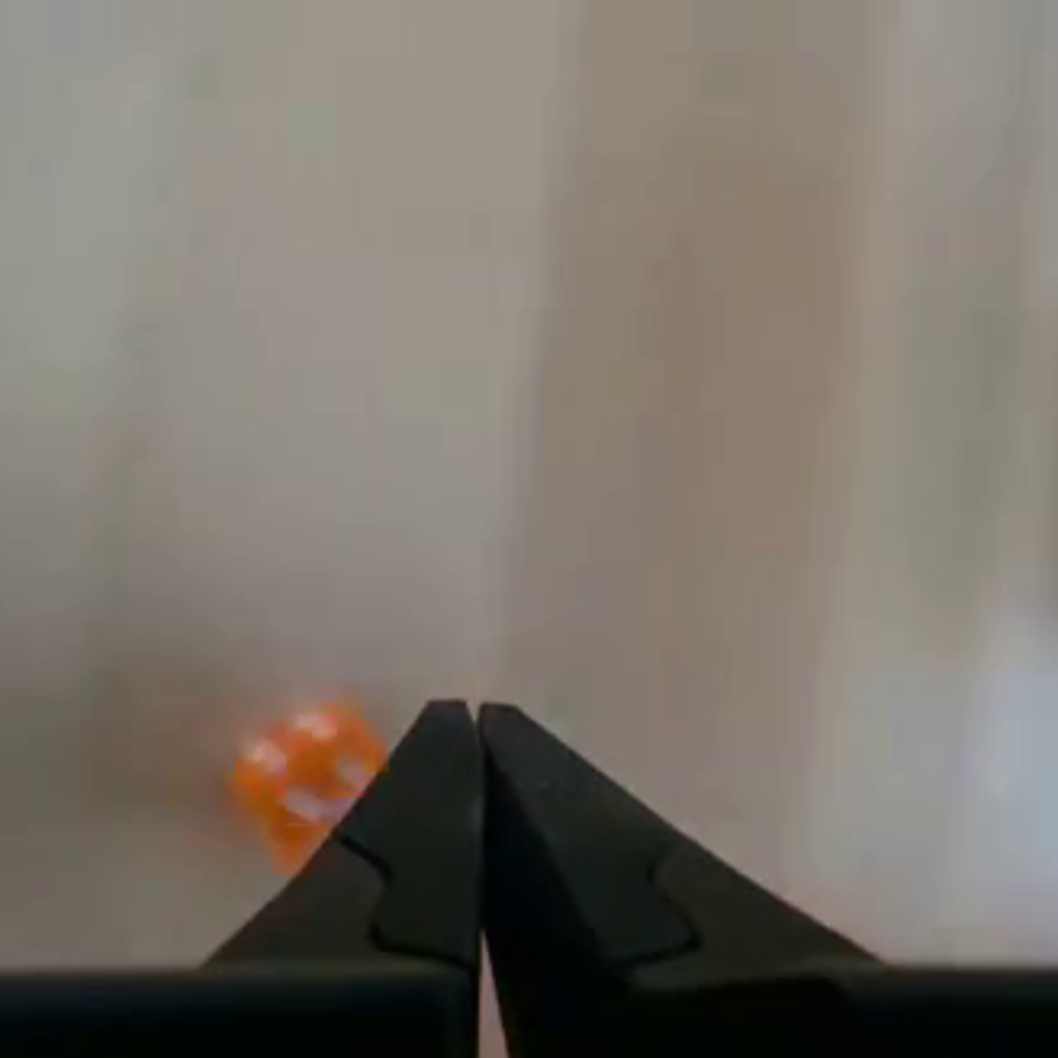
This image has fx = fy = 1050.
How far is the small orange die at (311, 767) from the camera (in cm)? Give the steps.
Real span: about 1.6 cm
Endpoints: (255, 824), (362, 717)
Span in pixels = sqrt((362 - 255)^2 + (824 - 717)^2) = 151 px
Distance from the camera = focal length * real span / span in pixels = 1050 * 1.6 / 151 = 11.1 cm
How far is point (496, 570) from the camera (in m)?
0.123
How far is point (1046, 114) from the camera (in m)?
0.154
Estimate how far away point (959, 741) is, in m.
0.153
